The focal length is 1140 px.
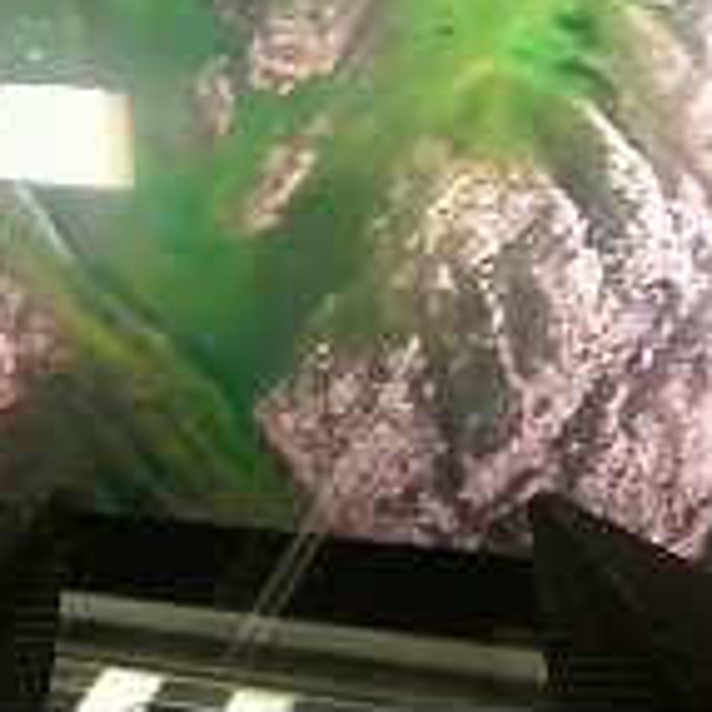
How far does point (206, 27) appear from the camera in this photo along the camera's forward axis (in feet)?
1.185

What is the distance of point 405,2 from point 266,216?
83mm

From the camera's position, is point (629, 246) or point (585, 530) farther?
point (629, 246)

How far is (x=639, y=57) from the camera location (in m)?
0.343

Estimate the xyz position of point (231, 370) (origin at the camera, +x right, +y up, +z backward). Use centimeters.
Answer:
(-4.5, -0.5, -41.1)

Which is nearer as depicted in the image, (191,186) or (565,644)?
(565,644)

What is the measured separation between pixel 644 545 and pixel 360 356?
0.838 feet

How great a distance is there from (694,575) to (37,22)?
0.306m

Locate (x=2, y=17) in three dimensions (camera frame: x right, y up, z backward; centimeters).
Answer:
(-11.8, 11.4, -37.1)

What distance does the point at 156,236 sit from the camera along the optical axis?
0.394 m

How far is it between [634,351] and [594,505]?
59mm

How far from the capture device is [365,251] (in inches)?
15.07

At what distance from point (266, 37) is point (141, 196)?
0.071 meters

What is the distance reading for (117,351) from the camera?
416 millimetres

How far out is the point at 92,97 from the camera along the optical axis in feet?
1.239

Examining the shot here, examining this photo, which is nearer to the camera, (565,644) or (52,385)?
(565,644)

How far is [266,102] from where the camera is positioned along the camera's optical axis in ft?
1.206

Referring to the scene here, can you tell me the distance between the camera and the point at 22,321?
1.373ft

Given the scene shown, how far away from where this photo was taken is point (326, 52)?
0.358 m

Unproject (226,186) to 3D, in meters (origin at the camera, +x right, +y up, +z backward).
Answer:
(-0.044, 0.057, -0.382)

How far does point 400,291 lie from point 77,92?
12.9cm
